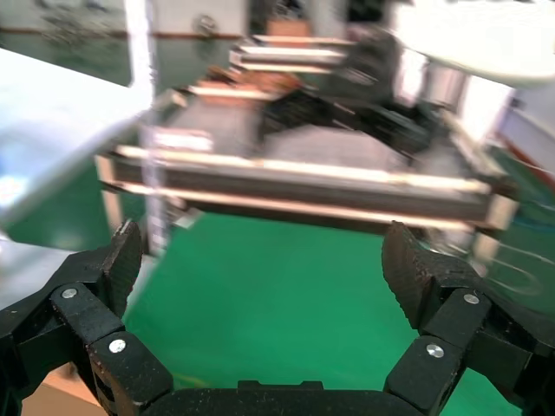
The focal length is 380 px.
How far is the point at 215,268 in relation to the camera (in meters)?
0.755

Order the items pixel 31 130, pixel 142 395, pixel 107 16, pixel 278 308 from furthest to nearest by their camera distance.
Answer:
pixel 107 16
pixel 278 308
pixel 31 130
pixel 142 395

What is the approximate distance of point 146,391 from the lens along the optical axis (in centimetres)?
7.1

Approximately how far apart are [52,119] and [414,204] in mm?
885

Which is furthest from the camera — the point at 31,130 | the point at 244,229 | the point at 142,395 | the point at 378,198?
the point at 378,198

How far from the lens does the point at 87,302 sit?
0.097 m

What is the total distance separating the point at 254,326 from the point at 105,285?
0.552 meters

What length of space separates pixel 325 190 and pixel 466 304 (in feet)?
3.217

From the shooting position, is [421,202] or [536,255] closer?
[421,202]

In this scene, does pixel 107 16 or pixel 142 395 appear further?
pixel 107 16

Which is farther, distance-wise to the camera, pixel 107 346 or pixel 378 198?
pixel 378 198

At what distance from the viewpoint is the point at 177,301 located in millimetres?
672

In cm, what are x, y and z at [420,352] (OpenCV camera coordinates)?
(3.1, 3.2, 8.6)

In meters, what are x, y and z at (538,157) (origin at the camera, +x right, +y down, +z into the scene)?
(1.986, -0.387, 3.058)

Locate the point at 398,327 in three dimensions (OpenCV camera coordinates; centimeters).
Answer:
(20.2, 20.2, 65.4)

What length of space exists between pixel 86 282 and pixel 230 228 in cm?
77.0

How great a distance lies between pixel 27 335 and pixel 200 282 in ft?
2.091

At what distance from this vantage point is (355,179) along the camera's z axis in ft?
3.498

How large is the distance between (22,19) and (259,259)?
5.301 metres

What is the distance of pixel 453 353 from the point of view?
8.7 cm

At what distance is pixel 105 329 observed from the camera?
8.8cm

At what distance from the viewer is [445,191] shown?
103.3 centimetres

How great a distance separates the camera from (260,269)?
0.757m
